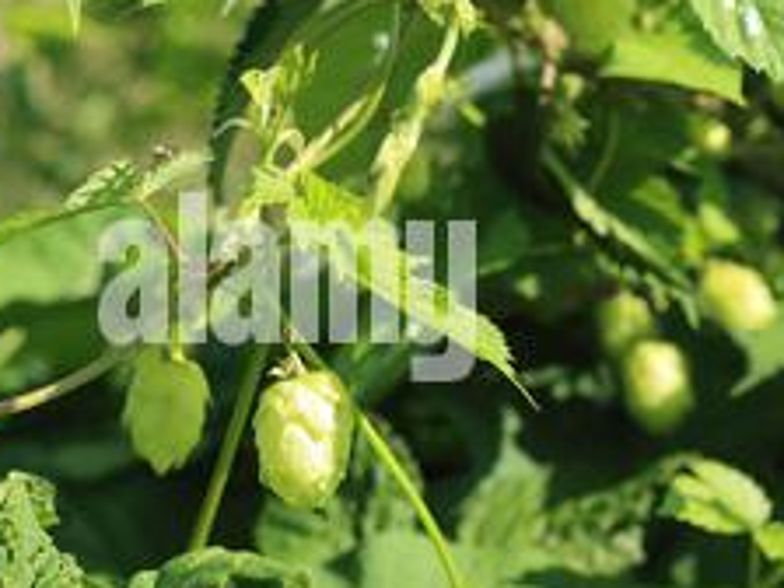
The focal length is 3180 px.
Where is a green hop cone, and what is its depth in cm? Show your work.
Pixel: (306, 439)
Edges: (299, 505), (313, 372)
Span in the image = √((313 − 299)² + (505 − 372)²) = 134 px
Actual span ≈ 2.9 cm
Depth = focal length × actual span ÷ span in the image = 3180 × 2.9 ÷ 134 = 68.8 cm
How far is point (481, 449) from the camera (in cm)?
94.6
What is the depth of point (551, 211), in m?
0.922
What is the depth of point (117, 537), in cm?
92.2
